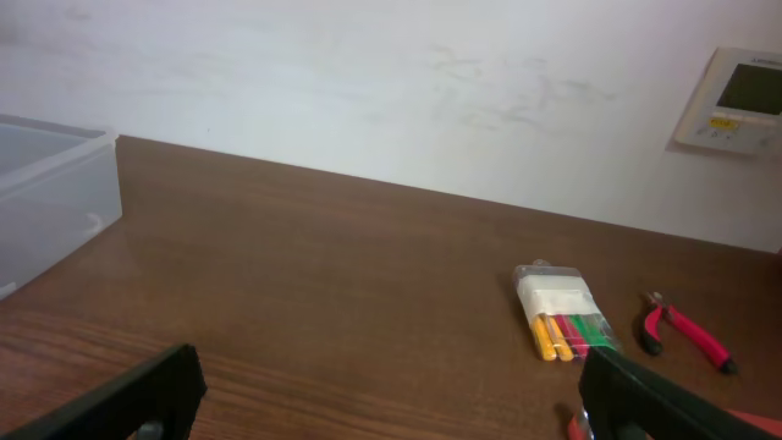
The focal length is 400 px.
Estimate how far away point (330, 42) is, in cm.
55.9
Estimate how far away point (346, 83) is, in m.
0.58
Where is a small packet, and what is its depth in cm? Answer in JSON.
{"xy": [568, 324], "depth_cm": 34.8}
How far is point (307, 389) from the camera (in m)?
0.28
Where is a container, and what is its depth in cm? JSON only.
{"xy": [61, 207], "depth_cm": 34.4}
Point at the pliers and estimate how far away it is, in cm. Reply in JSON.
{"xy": [661, 311], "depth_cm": 41.6}
